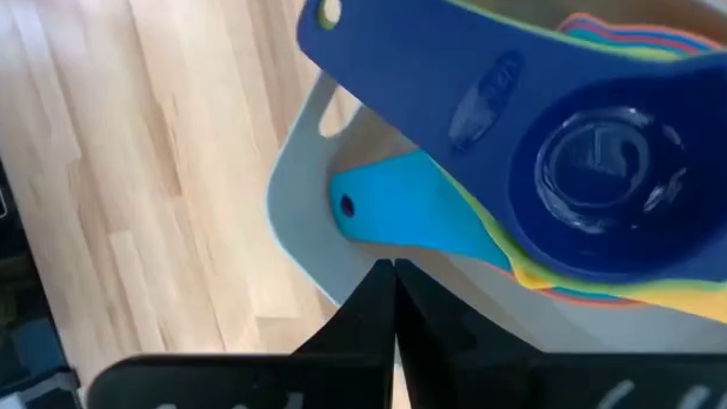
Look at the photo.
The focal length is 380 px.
Query: Seen from the camera, which is farther off, point <332, 327> or point <269, 20>?
Result: Point <269, 20>.
Query: Please tell me the depth of point <94, 121> as seen from the camera. In centimeters, please. Round it. Write numbers in words.
Result: Thirty-four centimetres.
Query: How far does point <57, 174> lie from the point of view of this shot, in centimeters? Round it. Write numbers in words.
Result: Thirty-nine centimetres.
Query: From where this photo was taken, how far away is point <155, 166>, in centimeters? Round it. Write numbers in words.
Result: Thirty-one centimetres.
Query: From this vantage point, how far off is point <40, 91>, in centimeters? Round it. Write numbers in words.
Result: Thirty-seven centimetres.
Query: How far off is point <332, 327> from point <197, 255>, in centimeters? Round it. Write numbers in words.
Result: Twenty-eight centimetres.
Query: Give me the range from the camera to point <197, 255>. In centimeters, please. Round it. Write numbers in words.
Result: Thirty-one centimetres.
